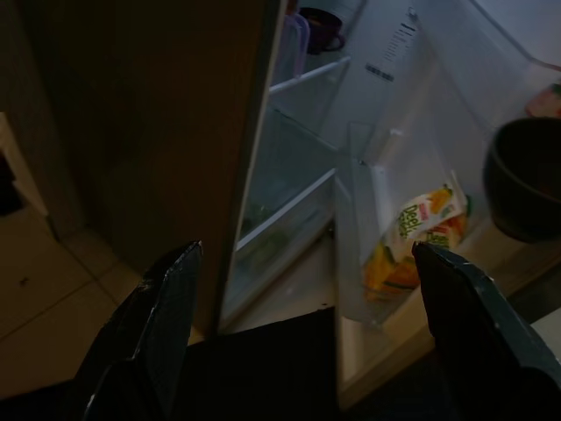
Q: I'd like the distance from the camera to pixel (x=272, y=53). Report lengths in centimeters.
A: It's roughly 29.7 cm from the lens.
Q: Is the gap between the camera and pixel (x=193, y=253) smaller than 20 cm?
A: Yep.
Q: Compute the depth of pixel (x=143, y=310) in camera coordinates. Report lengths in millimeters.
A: I'd estimate 73 mm.
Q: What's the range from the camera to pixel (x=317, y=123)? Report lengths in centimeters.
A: About 85.4 cm.
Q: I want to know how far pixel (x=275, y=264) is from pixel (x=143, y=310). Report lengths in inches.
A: About 30.8 in.
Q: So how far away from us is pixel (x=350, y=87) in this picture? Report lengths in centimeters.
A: Estimated at 76.3 cm.
